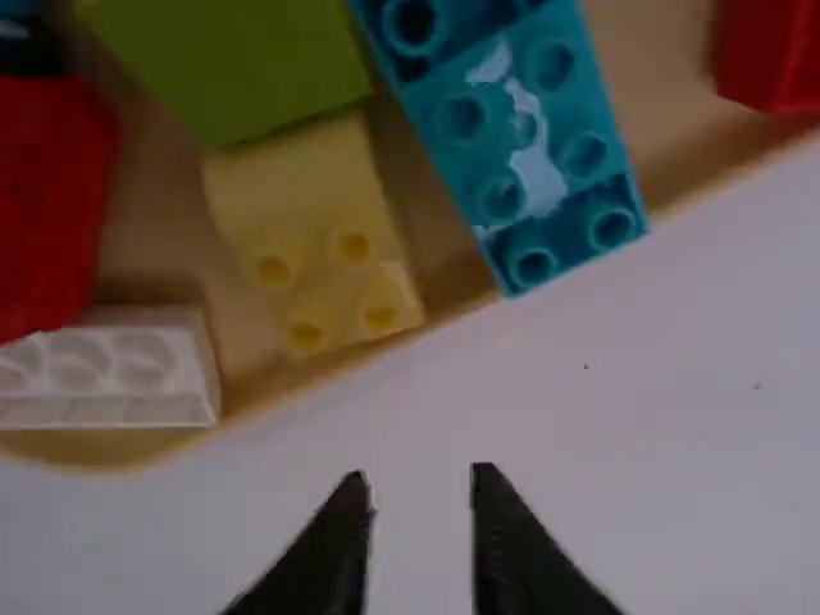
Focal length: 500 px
Prompt: Reading the picture like a line of English text, which of the turquoise block near (x=513, y=140) or the green block near (x=231, y=64) would you reach first?
Response: The green block.

Prompt: When passing the turquoise block near (x=513, y=140) over to the pale yellow block near (x=315, y=244), does the object travel rightward in the photo?
Response: No.

Prompt: In a y-up frame laid over the photo, is the y component of the offset vector from the pale yellow block near (x=315, y=244) toward the turquoise block near (x=513, y=140) positive or negative?
Response: Positive.

